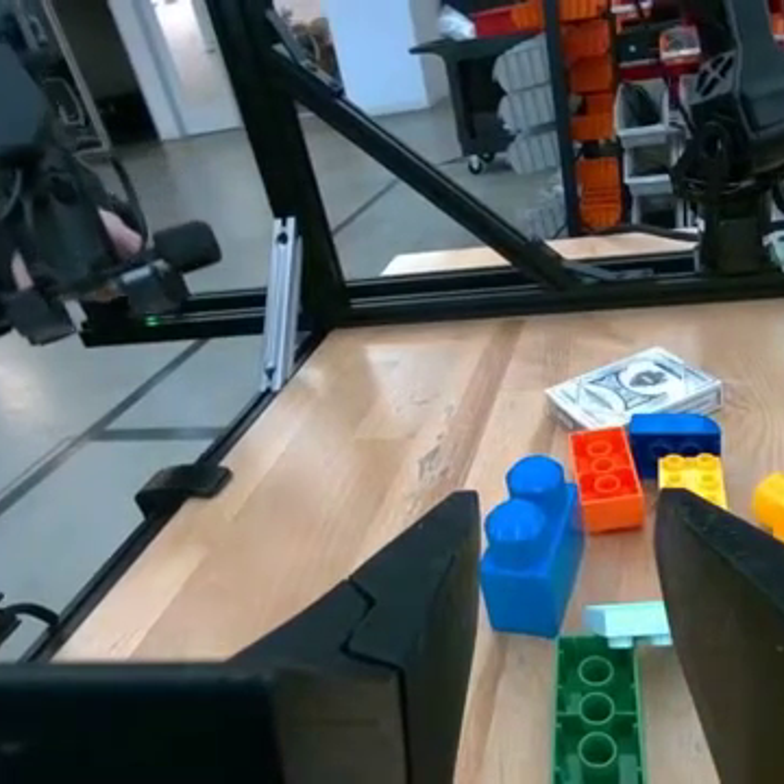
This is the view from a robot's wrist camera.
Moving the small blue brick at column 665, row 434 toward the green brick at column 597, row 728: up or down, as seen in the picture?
down

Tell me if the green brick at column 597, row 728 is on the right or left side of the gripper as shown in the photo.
right

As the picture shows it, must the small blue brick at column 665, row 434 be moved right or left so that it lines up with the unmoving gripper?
left

